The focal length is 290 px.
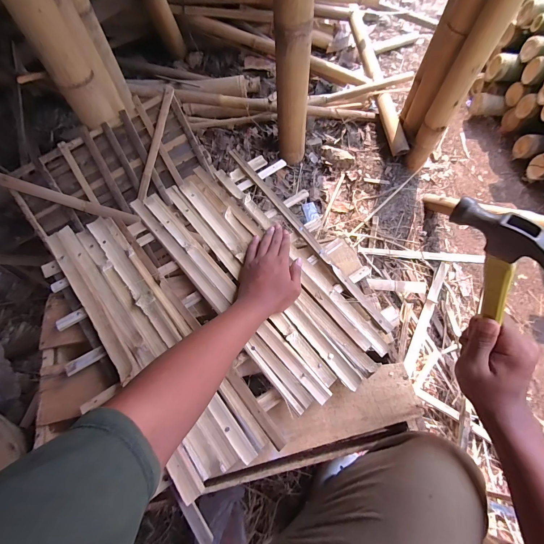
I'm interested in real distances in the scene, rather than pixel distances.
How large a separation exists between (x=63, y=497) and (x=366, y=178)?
1.144 meters

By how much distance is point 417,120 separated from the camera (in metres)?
1.007

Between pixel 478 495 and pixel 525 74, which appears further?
pixel 525 74

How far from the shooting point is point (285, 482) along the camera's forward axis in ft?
2.252

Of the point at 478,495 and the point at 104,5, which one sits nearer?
the point at 478,495

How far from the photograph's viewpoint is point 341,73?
1234 millimetres

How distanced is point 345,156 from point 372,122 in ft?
0.718

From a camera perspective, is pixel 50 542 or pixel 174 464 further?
pixel 174 464

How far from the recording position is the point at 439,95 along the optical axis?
0.881m

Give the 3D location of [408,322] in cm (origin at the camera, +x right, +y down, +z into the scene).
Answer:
(40.8, 15.0, 86.2)

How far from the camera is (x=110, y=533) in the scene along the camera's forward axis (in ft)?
0.629

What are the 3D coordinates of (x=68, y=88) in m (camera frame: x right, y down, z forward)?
(-0.472, -0.426, 0.670)

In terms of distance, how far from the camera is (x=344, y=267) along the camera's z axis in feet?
1.802

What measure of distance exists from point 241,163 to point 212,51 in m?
1.049

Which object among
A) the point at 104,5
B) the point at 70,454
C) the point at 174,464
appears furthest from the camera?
the point at 104,5

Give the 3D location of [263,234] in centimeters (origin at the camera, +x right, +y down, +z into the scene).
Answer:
(-1.6, -7.3, 55.9)

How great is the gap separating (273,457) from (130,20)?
1.588m

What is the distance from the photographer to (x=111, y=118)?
773 millimetres

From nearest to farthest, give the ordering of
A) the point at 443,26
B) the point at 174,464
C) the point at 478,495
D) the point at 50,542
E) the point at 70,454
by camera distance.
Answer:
1. the point at 50,542
2. the point at 70,454
3. the point at 478,495
4. the point at 174,464
5. the point at 443,26

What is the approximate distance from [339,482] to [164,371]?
0.301 m

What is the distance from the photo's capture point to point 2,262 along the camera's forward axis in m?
0.855

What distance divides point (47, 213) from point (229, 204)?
560mm

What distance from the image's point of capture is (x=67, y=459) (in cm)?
19.8
